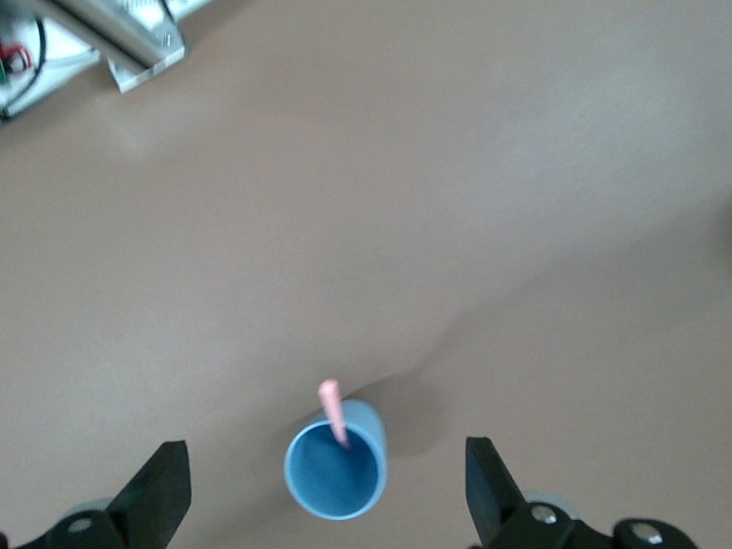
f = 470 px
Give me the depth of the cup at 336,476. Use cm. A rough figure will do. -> It's roughly 41 centimetres from the lens.
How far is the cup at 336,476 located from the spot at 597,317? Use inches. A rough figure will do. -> Close to 11 inches.
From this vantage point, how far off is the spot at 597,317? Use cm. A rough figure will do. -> The spot at 597,317 sits about 43 centimetres away.
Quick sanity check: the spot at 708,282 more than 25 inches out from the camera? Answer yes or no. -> no
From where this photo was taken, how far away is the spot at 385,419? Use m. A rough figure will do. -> About 0.46 metres.
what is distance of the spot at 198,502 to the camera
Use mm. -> Maybe 482 millimetres.
